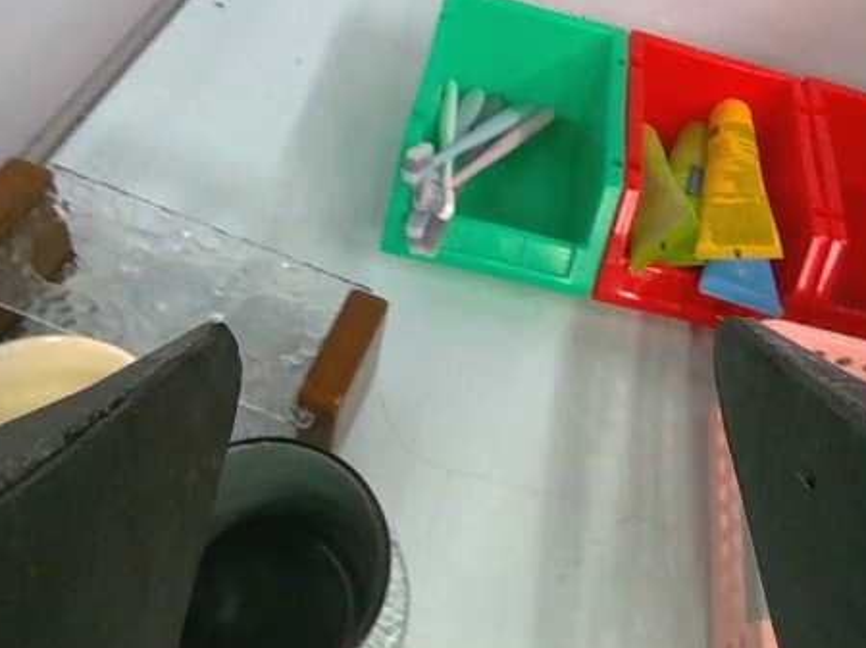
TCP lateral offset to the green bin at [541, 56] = right: 4.1 cm
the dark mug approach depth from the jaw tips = 4.0 cm
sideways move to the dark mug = left: 8.2 cm
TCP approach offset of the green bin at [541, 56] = 36.6 cm
